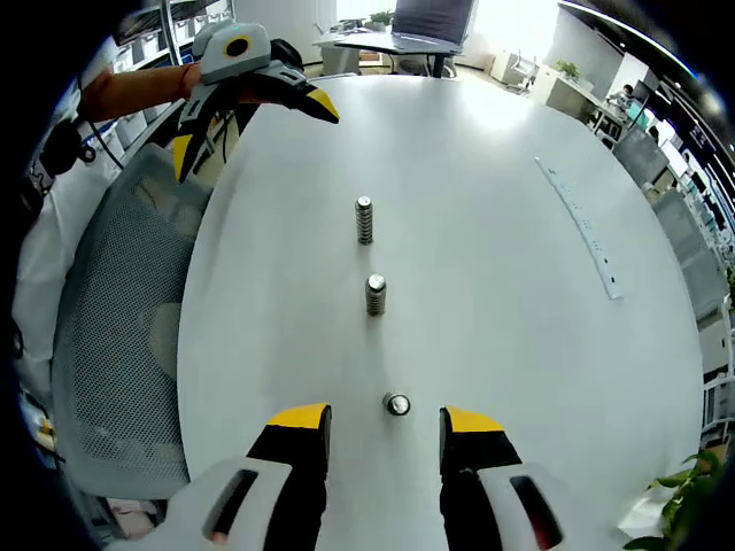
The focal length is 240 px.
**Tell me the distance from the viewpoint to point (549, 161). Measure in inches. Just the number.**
13.9

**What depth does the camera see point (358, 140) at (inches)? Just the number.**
13.2

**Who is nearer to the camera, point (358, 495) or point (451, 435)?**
point (451, 435)

